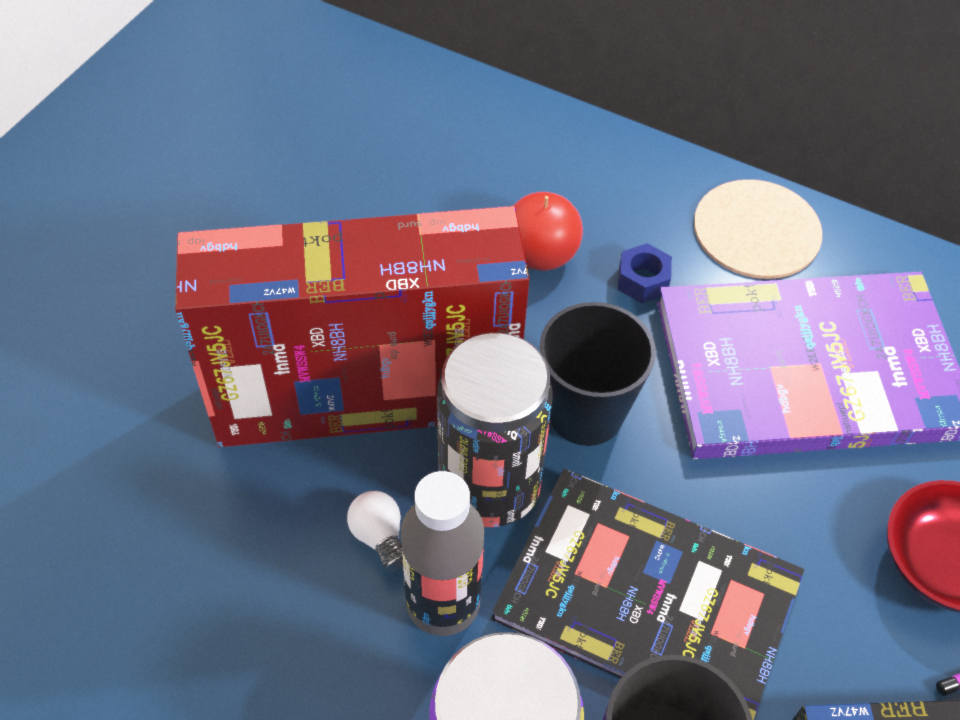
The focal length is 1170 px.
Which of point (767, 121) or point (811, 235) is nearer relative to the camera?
point (811, 235)

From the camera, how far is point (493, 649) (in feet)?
2.00

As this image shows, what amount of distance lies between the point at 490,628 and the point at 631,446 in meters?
0.17

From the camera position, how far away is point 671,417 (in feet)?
2.76

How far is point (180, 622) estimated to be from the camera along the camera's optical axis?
0.74m

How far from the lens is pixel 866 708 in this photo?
2.238 feet

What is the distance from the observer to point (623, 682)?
647mm

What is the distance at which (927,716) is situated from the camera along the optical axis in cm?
68.0

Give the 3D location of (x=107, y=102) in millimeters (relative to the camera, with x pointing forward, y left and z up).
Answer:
(1013, 323, 223)

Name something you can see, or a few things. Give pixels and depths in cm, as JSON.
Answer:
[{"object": "box", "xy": [342, 318], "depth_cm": 71.5}, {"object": "coaster", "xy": [757, 229], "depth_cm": 94.1}]

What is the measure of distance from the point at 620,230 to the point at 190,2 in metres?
0.47

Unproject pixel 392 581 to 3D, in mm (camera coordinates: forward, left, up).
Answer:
(764, 57, -145)

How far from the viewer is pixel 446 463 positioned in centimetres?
74.3

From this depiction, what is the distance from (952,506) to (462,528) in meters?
0.36

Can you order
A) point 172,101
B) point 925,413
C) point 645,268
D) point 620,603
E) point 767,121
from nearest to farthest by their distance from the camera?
1. point 620,603
2. point 925,413
3. point 645,268
4. point 172,101
5. point 767,121

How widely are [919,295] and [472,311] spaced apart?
1.232 feet

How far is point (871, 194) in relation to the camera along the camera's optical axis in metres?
1.22

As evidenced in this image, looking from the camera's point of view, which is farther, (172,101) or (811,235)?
(172,101)
